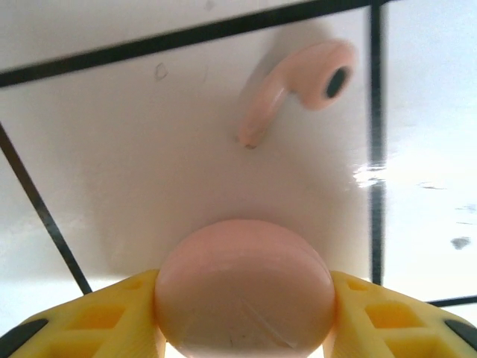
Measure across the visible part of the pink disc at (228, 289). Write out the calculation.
Actual span ≈ 4.5 cm
Endpoints: (155, 289), (333, 289)
Apparent span = 333 - 155 = 178 px
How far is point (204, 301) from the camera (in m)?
0.07
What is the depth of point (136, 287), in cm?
7.8
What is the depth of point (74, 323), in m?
0.06
